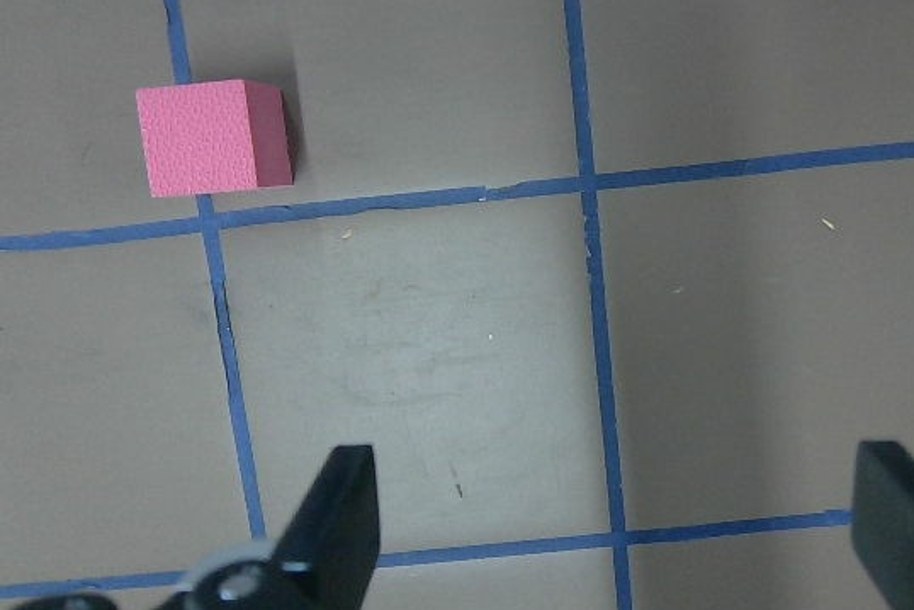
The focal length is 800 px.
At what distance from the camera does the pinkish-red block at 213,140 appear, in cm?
43.2 centimetres
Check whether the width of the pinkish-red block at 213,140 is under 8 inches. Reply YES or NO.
YES
